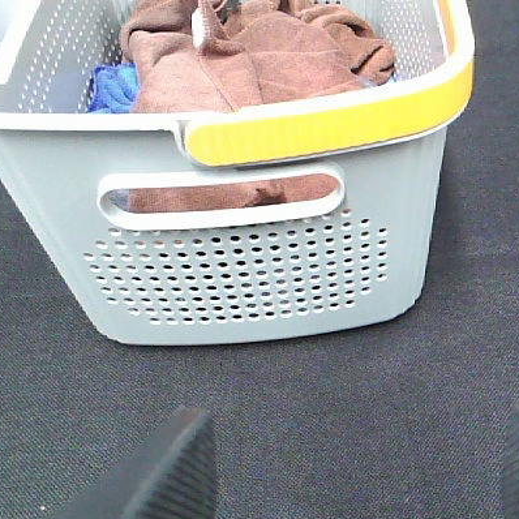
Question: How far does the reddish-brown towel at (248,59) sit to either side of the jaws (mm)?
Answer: 78 mm left.

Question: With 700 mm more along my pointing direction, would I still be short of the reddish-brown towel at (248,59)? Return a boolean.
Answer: False

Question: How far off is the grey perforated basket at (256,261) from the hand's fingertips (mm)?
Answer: 256 mm.

